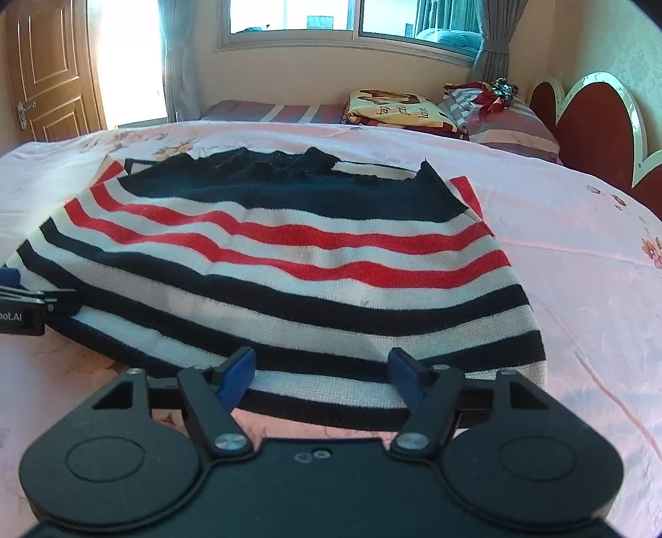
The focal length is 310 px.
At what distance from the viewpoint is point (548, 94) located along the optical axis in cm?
114.1

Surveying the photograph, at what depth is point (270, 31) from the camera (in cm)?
137.1

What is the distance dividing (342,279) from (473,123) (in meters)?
1.23

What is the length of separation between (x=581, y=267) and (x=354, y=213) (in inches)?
9.76

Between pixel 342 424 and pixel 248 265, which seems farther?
pixel 248 265

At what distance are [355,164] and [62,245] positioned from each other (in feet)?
1.04

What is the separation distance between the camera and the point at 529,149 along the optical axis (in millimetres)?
959

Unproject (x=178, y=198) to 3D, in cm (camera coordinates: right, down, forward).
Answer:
(-13.4, -7.6, 25.4)

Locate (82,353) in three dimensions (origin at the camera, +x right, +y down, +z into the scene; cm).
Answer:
(-16.3, 4.8, 15.7)

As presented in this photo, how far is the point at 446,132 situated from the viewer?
1.09m

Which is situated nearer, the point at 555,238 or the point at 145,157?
the point at 555,238

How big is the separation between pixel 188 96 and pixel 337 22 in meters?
1.04

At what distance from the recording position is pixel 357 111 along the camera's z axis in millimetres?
1132

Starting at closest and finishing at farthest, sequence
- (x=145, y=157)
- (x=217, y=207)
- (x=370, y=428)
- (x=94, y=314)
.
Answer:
(x=370, y=428)
(x=94, y=314)
(x=217, y=207)
(x=145, y=157)

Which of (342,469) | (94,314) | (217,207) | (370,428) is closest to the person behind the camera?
(342,469)

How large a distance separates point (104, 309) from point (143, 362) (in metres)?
0.07

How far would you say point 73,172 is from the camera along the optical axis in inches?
14.62

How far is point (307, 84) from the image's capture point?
154.2 cm

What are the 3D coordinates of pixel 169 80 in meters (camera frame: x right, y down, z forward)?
(-0.958, -1.246, 1.437)

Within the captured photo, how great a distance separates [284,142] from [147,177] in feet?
0.62

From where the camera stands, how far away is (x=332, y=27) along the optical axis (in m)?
1.44

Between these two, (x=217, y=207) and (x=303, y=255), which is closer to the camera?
(x=303, y=255)

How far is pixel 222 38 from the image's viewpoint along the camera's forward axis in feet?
4.56
